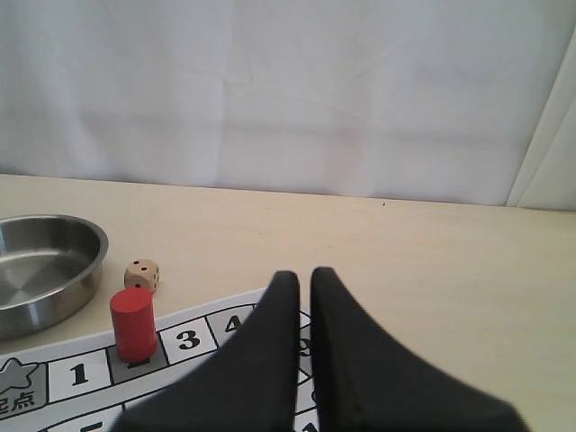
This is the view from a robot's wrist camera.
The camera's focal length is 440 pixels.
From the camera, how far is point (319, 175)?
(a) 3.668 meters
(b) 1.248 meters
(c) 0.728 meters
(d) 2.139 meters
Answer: c
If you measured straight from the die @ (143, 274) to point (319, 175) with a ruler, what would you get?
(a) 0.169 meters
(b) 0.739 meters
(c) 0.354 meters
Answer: c
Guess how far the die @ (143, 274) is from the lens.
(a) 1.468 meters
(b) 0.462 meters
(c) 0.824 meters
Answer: b
